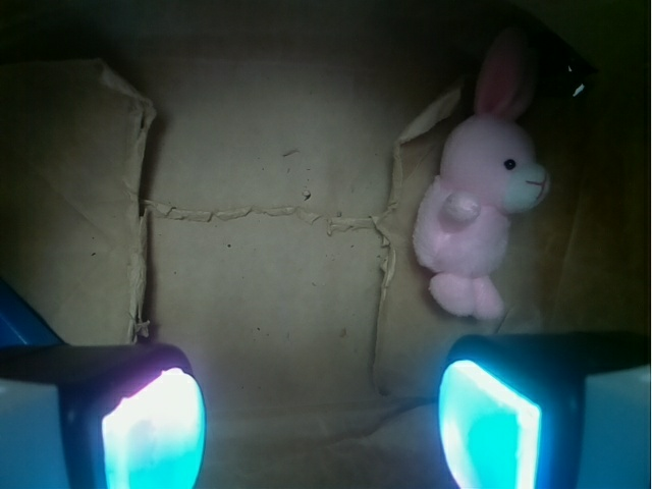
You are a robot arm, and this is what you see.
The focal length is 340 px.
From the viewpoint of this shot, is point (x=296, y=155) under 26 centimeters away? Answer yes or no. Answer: yes
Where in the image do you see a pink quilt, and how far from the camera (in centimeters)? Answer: This image doesn't seem to have a pink quilt in it.
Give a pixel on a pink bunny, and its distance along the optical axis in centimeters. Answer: (x=474, y=199), 11 centimeters
